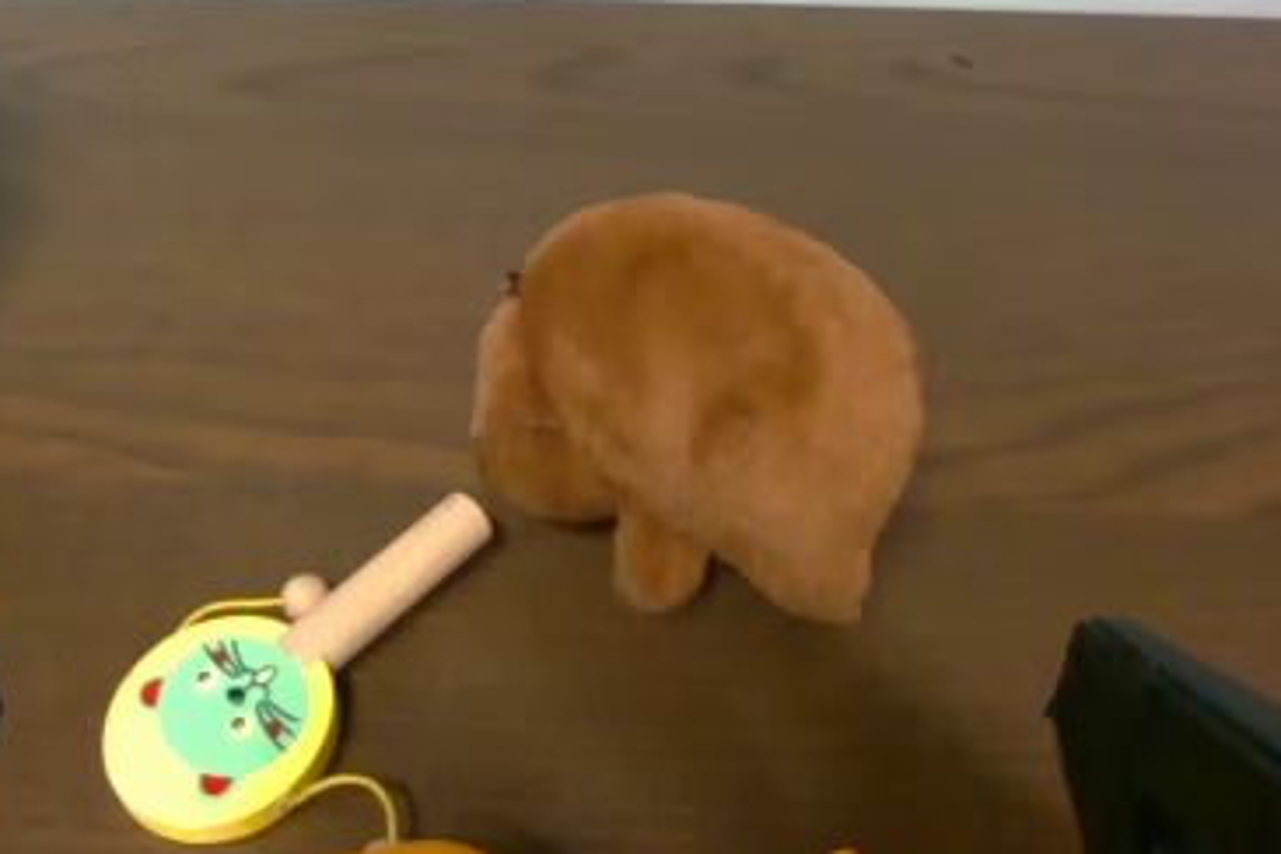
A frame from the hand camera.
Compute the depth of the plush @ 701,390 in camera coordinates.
approximately 24.5 centimeters
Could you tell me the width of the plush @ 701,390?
approximately 10.4 centimeters
